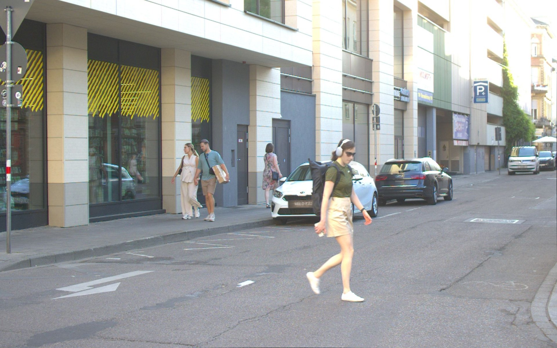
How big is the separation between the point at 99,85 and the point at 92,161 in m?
1.50

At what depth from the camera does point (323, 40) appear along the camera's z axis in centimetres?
2830

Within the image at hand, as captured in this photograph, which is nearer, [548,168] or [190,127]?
[190,127]

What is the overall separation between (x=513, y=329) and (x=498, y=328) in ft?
0.46

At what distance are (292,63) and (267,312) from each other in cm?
1611

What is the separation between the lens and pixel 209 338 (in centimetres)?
884

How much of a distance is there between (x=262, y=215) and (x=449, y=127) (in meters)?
42.6

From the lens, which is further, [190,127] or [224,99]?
[224,99]

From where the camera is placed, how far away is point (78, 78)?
18.7 m

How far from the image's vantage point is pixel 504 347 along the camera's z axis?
8.67 m

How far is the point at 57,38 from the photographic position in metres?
18.6

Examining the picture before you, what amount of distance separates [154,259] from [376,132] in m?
26.3

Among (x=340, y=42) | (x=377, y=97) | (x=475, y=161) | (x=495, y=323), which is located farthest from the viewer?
(x=475, y=161)

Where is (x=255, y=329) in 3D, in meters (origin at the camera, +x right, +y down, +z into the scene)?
(-0.20, 1.50, 9.46)

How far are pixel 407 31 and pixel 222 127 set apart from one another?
77.4 ft

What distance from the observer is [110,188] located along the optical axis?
22695 mm

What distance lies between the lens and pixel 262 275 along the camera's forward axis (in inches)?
537

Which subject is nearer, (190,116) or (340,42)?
(190,116)

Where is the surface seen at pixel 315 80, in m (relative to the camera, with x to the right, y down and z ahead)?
(1.28, -2.94, 32.78)

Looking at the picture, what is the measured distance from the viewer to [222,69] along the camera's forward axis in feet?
85.0

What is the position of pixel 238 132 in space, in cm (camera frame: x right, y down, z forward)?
(-101, -101, 2626)

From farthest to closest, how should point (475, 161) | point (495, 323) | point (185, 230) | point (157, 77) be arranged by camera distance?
point (475, 161) → point (157, 77) → point (185, 230) → point (495, 323)

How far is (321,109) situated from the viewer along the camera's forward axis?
108 feet
